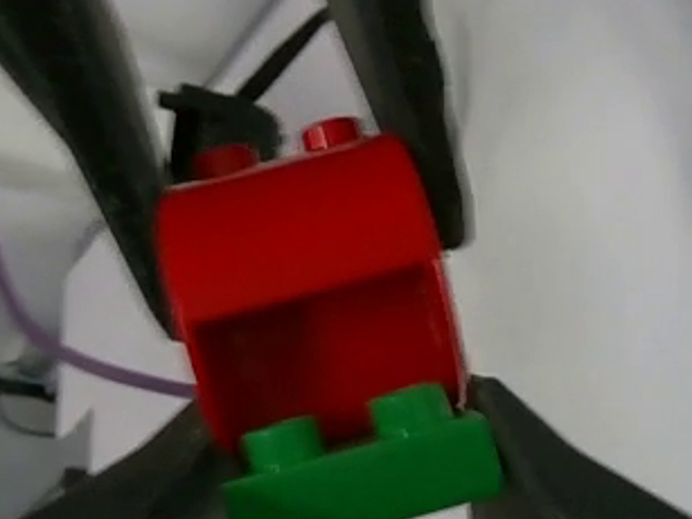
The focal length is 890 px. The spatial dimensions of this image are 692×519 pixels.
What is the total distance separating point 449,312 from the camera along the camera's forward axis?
0.353 feet

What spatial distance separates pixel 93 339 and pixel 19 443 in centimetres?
67.4

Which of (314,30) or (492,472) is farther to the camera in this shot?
(314,30)

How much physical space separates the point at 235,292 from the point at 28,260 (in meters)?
1.094

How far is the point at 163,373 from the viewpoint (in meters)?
0.782

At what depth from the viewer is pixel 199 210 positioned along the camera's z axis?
4.32 inches

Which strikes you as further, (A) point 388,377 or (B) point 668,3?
(B) point 668,3

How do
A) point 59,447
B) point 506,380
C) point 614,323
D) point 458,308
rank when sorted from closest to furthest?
1. point 614,323
2. point 506,380
3. point 458,308
4. point 59,447

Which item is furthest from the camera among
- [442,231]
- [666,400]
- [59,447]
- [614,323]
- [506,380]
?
[59,447]

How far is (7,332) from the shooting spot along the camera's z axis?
1253 millimetres

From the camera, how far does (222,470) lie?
113 mm

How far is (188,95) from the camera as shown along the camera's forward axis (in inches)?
18.11

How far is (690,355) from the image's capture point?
0.366 m

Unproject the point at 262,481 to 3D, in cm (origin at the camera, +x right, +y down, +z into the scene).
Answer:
(-0.9, 2.5, 10.1)

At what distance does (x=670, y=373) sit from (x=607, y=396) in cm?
3.4

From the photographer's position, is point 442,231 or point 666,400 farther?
point 666,400

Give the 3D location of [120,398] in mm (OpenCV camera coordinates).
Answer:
(-215, 132, 850)

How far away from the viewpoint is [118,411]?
84.7 centimetres

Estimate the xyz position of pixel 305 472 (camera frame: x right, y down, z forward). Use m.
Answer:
(-0.005, 0.024, 0.101)

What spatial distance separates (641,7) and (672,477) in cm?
23.0

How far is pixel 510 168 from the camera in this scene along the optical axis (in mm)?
490

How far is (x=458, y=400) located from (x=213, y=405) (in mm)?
31

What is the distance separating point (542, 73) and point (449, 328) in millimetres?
407
